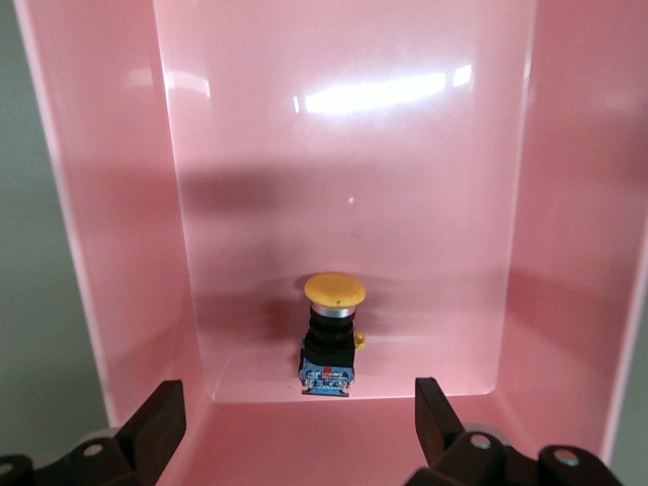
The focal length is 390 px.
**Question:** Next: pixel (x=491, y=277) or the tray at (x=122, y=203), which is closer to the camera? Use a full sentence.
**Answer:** Of pixel (x=491, y=277) and the tray at (x=122, y=203), the shallower in depth is the tray at (x=122, y=203).

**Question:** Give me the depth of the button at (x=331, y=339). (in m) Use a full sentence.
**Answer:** The button at (x=331, y=339) sits 0.250m from the camera.

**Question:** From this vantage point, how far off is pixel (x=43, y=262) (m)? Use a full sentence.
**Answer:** Pixel (x=43, y=262) has a depth from the camera of 0.264m.

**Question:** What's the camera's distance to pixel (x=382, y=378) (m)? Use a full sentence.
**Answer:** The image puts pixel (x=382, y=378) at a depth of 0.292m.

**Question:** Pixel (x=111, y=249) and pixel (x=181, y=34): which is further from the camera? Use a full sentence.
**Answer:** In terms of distance to the camera, between pixel (x=111, y=249) and pixel (x=181, y=34) the larger belongs to pixel (x=181, y=34).

